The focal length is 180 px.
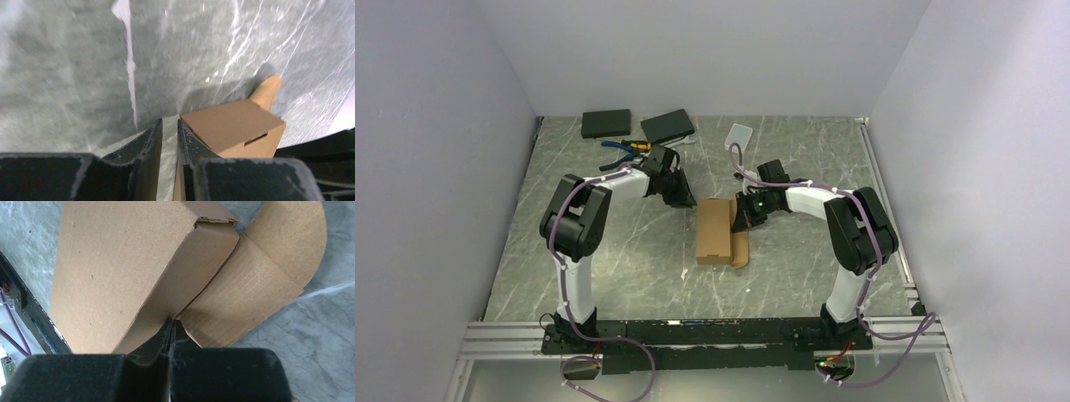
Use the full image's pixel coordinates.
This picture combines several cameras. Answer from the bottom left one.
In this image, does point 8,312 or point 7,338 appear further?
point 8,312

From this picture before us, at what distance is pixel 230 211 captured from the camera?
113 millimetres

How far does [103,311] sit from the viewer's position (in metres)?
0.129

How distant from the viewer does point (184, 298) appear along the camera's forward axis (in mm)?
126

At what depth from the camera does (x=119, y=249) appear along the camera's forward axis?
0.335 ft

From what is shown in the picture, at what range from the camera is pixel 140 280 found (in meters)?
0.100

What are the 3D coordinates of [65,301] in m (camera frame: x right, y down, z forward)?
(-0.101, 0.001, 0.158)

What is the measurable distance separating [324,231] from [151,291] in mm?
91

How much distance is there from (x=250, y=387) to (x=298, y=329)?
0.338 ft

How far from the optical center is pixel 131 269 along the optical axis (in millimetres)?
101

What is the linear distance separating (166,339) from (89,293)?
73mm

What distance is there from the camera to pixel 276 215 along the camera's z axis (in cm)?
9.6

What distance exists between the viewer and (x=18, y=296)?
1.219 feet

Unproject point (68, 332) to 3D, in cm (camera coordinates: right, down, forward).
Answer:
(-10.7, 3.0, 17.2)

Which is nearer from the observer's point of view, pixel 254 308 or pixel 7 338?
pixel 254 308

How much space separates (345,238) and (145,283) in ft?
0.336

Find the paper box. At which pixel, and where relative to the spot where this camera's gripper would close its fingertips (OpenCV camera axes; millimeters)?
(113, 264), offset (-34, -41, -41)

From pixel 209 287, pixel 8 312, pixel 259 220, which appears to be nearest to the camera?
pixel 259 220
